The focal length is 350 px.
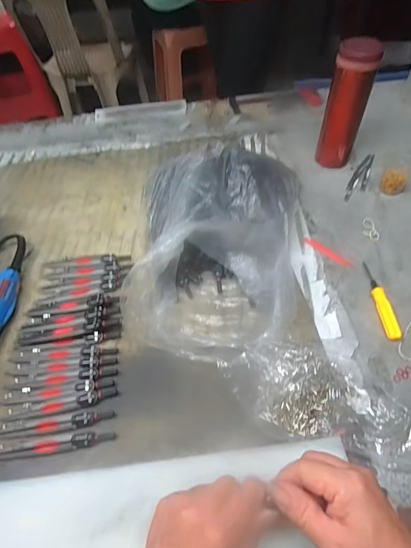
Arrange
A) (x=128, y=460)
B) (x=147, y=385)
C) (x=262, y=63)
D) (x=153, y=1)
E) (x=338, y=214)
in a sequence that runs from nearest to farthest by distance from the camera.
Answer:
(x=128, y=460) → (x=147, y=385) → (x=338, y=214) → (x=262, y=63) → (x=153, y=1)

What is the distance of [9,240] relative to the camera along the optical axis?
54.9 cm

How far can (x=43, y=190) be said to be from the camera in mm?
634

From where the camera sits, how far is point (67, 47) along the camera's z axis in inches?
54.74

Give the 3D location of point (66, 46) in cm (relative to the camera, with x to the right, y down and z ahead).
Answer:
(-54.7, -89.6, 138.9)

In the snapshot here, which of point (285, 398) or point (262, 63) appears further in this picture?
point (262, 63)

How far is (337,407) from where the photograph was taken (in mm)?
371

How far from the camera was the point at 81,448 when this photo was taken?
35.7 cm

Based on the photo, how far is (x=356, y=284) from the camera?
1.550ft

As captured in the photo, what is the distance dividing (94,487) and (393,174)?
0.59 metres

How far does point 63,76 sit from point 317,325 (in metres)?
1.56

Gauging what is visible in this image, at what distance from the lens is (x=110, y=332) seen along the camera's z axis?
439 millimetres

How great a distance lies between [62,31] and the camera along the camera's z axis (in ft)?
4.42

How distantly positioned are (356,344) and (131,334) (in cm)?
27.4

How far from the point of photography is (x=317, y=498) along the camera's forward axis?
0.819 ft

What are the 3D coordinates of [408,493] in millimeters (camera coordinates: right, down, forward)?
(186, 201, 323)

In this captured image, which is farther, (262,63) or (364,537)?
(262,63)

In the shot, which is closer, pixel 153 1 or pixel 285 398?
pixel 285 398

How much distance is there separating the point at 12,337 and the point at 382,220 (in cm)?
55.2

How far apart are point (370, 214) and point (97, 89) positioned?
1387mm

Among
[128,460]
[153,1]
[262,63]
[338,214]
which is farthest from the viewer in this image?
[153,1]

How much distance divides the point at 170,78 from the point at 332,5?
1.37m

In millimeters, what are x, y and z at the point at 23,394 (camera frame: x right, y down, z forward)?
(-204, 136, 395)
